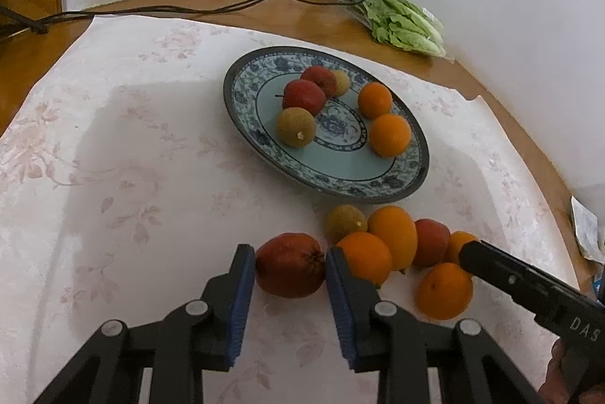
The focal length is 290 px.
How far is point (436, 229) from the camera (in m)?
0.163
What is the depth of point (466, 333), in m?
0.061
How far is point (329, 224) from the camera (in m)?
0.154
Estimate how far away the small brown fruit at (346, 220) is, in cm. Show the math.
Real size ≈ 2.4 cm
Edges: (324, 230), (363, 213)
Size in the image = √((363 - 324)² + (230 - 213)²) = 43 px
Depth = focal length · real size / size in the image = 290 · 2.4 / 43 = 16.2 cm
